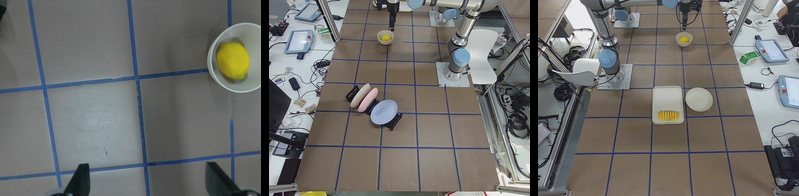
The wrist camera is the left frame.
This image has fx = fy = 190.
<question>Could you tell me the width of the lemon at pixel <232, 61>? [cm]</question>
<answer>The width across the lemon at pixel <232, 61> works out to 7.6 cm.</answer>
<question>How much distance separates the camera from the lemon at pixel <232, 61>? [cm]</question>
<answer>In this image, the depth of the lemon at pixel <232, 61> is roughly 45.4 cm.</answer>
